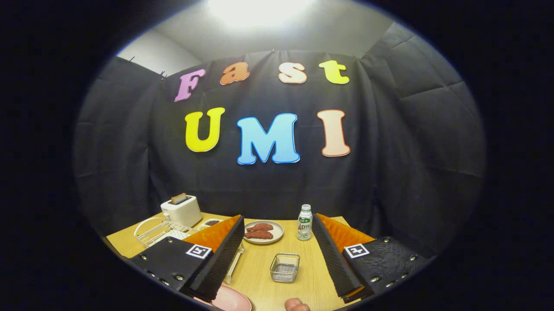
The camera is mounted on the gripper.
distance between the white toaster at <181, 210> and the spot at pixel <323, 73>: 1.233 m
shallower of the spot at pixel <303, 210> and the spot at pixel <183, 83>: the spot at pixel <303, 210>
measured depth of the white toaster at <181, 210>: 0.520 m
the spot at pixel <366, 195> distance from lens: 0.738 m
the spot at pixel <323, 173> observed depth: 0.748 m
the spot at pixel <377, 229> depth (from camera): 0.637 m
depth of the spot at pixel <354, 213>: 0.743 m
